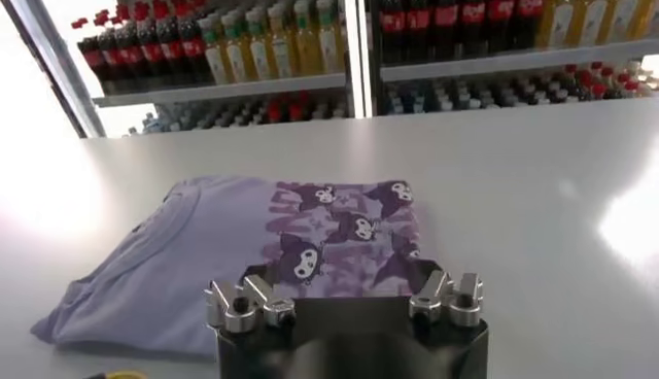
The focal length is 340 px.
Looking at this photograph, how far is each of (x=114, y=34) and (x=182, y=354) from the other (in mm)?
1153

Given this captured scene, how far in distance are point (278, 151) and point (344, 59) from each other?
517 mm

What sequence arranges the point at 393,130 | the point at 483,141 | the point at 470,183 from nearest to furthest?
the point at 470,183, the point at 483,141, the point at 393,130

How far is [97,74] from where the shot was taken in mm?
1132

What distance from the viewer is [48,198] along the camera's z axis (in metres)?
0.468

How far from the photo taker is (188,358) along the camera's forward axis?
244 mm

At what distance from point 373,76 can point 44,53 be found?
100.1cm

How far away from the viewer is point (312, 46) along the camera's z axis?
1001mm

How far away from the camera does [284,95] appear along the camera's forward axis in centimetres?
124.6

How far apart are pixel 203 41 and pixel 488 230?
1.031 m

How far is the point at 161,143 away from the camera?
1.852 ft

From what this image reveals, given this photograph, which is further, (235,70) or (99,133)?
(99,133)

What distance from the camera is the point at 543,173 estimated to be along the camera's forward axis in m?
0.366

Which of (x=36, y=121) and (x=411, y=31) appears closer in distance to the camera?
(x=411, y=31)

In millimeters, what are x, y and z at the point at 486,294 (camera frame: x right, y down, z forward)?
(113, 74, 252)

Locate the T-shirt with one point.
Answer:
(257, 247)

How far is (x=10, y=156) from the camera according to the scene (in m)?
0.610

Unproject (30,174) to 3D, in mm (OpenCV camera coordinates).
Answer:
(-483, -30, 539)
